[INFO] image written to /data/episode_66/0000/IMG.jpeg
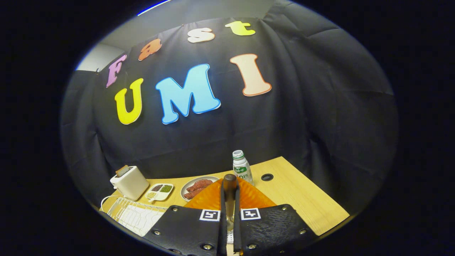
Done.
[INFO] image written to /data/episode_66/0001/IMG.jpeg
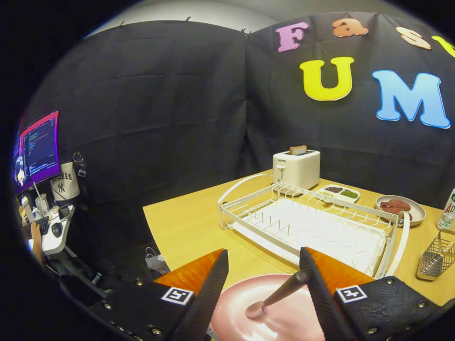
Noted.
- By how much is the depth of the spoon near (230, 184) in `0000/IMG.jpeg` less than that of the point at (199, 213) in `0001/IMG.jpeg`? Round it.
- 16 inches
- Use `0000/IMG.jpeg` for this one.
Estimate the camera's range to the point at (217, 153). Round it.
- 25 inches
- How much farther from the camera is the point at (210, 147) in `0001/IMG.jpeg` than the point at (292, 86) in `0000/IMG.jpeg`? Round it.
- 21 inches
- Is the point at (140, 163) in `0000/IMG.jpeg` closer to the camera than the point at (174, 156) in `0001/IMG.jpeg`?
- Yes
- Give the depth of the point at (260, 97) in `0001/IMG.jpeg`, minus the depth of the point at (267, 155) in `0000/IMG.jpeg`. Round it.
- 17 inches
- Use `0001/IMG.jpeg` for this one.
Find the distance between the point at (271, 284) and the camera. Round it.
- 8 inches
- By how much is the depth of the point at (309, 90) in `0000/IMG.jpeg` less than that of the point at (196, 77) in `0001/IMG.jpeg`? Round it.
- 17 inches
